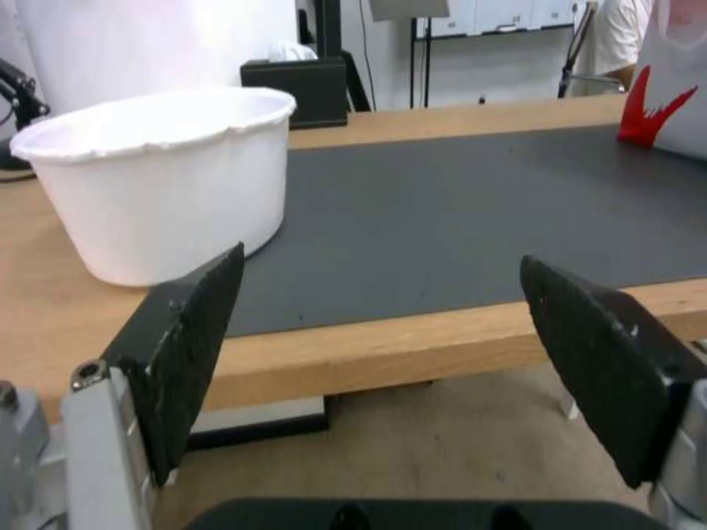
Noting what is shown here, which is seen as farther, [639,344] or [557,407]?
[557,407]

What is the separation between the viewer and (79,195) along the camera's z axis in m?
0.254

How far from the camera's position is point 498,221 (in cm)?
36.2

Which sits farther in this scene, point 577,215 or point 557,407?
point 557,407

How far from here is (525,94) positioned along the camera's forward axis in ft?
10.251

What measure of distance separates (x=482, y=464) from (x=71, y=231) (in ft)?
3.524

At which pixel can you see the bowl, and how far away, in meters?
(157, 177), 0.249 meters

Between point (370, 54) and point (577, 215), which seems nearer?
point (577, 215)

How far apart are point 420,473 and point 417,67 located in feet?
8.081

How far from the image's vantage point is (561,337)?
100 millimetres

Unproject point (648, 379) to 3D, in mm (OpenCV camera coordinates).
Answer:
(61, 18, 73)

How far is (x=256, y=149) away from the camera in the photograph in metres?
0.286

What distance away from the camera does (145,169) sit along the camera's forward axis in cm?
24.4

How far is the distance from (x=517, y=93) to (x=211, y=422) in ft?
10.249

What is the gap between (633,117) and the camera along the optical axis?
53.8 cm

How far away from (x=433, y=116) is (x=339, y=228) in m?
0.466

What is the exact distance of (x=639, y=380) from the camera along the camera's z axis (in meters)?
0.075

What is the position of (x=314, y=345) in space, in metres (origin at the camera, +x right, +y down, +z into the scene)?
(-0.026, 0.041, 0.245)
